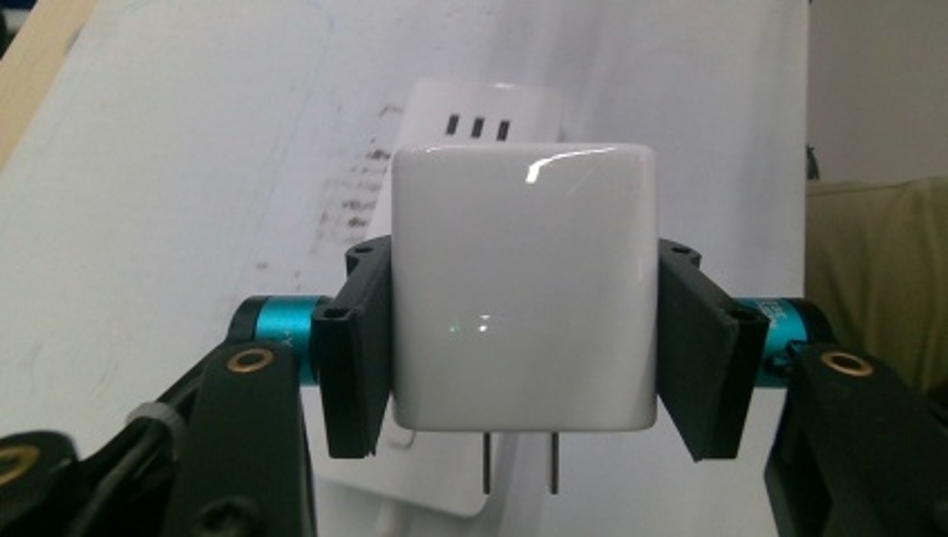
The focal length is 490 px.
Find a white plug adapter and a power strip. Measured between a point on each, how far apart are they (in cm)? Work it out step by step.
White plug adapter: pixel (524, 233), depth ≈ 8.9 cm
Power strip: pixel (423, 470), depth ≈ 20.7 cm
Difference across the image ≈ 9.8 cm
Depth difference = 20.7 - 8.9 = 11.8 cm
Distance = sqrt(difference across the image^2 + depth difference^2) = sqrt(9.8^2 + 11.8^2) = 15.3 cm
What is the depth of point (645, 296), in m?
0.090
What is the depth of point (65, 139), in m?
0.334
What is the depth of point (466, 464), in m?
0.206
